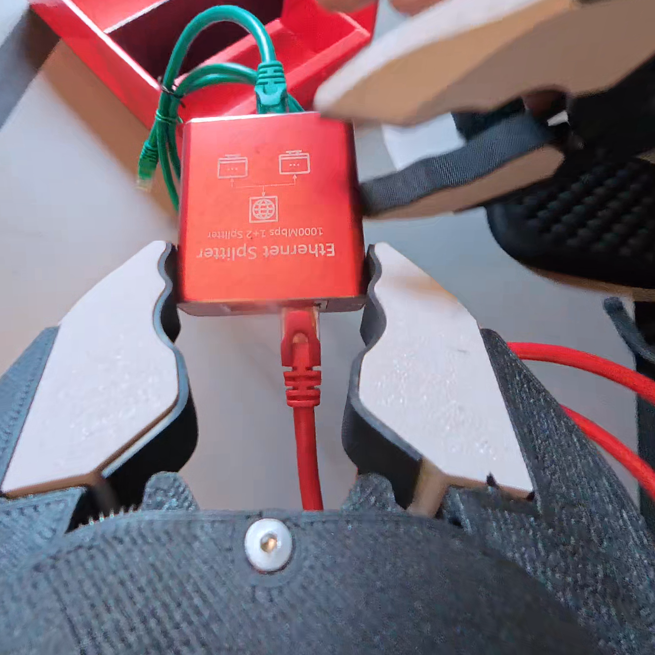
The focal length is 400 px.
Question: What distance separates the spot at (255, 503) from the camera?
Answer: The spot at (255, 503) sits about 27.9cm away.

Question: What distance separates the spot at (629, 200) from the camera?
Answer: The spot at (629, 200) sits about 38.0cm away.

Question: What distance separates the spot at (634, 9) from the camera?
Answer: The spot at (634, 9) sits about 9.0cm away.

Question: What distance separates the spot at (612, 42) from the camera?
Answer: The spot at (612, 42) sits about 9.8cm away.

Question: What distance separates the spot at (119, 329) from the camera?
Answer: The spot at (119, 329) sits about 8.4cm away.

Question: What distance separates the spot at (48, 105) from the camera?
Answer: The spot at (48, 105) sits about 30.0cm away.

